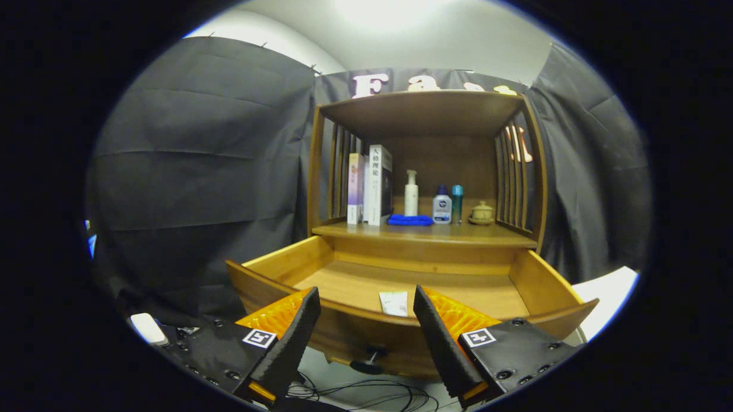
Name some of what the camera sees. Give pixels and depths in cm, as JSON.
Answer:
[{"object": "small white paper slip", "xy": [394, 303], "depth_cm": 30.2}]

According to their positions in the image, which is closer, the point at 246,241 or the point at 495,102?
the point at 495,102

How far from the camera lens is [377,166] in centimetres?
55.3

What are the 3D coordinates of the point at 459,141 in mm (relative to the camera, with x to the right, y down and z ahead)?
(348, -286, 643)

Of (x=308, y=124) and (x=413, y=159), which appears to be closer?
(x=413, y=159)

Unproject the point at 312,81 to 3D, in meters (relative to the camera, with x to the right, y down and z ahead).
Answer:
(-0.459, -1.205, 1.262)

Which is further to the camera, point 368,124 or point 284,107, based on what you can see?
point 284,107

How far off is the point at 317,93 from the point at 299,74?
0.280m

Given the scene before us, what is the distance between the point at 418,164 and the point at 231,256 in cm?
97.6

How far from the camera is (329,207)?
56.3 cm

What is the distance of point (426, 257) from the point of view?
1.431ft

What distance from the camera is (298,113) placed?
109.6cm

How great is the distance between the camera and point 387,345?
15.0 centimetres

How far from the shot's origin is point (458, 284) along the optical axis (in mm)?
356

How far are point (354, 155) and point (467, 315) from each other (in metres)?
0.552

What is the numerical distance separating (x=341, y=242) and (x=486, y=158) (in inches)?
24.11

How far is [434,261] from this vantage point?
1.406ft

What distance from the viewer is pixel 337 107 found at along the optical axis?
1.541 ft
